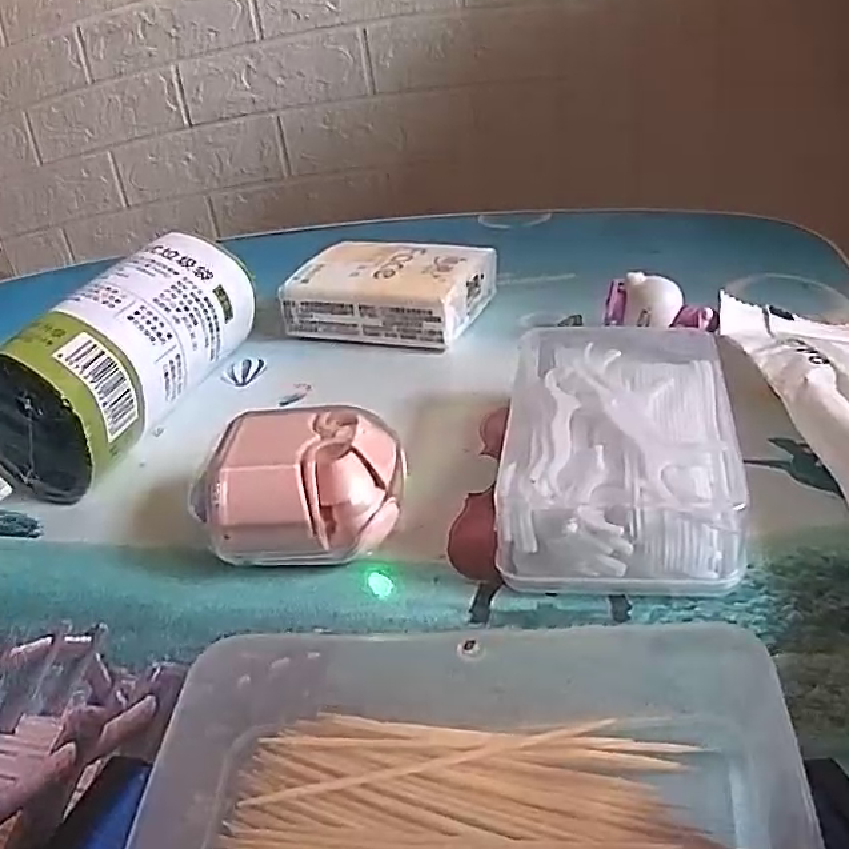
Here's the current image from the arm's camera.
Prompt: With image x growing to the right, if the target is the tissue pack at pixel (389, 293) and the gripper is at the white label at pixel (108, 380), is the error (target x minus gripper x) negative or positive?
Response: Positive

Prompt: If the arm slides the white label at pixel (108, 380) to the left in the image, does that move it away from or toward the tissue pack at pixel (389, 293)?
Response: Away from

